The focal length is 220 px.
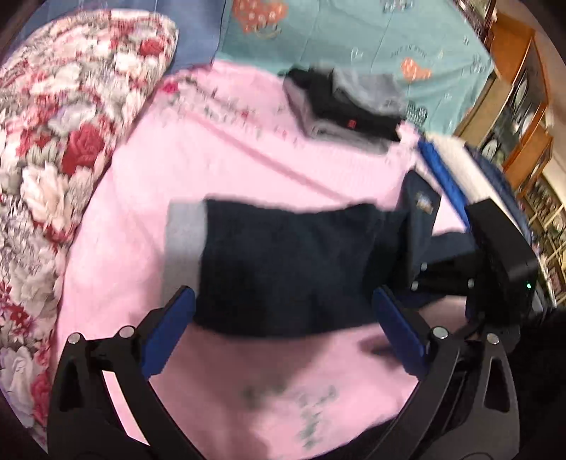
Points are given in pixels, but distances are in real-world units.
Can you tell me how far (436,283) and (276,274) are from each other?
166mm

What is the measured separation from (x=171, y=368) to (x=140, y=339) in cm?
10.7

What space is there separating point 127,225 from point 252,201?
0.530ft

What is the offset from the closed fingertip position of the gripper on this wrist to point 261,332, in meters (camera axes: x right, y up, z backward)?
(-0.018, -0.057, -0.040)

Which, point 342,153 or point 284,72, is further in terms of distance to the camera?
point 284,72

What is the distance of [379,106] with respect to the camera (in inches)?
15.28

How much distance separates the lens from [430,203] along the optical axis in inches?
17.12

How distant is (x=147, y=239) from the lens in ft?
0.653

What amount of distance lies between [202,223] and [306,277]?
0.112m

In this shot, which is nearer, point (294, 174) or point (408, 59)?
point (294, 174)

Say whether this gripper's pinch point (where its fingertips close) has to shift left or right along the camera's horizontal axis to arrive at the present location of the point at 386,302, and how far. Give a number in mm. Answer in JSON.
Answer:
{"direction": "right", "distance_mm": 52}

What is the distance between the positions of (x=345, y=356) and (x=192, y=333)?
0.474ft

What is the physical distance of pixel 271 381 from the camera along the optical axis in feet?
0.487

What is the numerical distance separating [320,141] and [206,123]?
0.750ft

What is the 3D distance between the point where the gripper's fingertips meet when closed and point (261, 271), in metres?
0.063

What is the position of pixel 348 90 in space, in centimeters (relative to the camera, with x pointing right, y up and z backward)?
(12.7, 26.2, -34.9)

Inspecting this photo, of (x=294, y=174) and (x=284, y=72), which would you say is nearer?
(x=294, y=174)

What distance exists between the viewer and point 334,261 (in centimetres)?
24.4

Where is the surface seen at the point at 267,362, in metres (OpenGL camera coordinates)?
(-0.013, -0.117, -0.160)

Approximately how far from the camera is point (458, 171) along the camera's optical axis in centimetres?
62.1

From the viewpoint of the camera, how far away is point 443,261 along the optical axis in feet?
0.611

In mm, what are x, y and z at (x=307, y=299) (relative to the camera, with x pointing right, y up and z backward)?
(24, -70, -198)

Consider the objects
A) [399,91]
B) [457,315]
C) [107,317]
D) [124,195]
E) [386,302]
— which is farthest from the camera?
[399,91]

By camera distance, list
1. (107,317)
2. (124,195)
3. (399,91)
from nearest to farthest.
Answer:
(107,317) → (124,195) → (399,91)

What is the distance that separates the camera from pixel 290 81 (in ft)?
1.490

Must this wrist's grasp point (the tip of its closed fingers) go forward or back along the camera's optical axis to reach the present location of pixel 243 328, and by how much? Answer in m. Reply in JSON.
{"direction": "forward", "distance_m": 0.036}

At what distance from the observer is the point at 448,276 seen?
0.172 meters
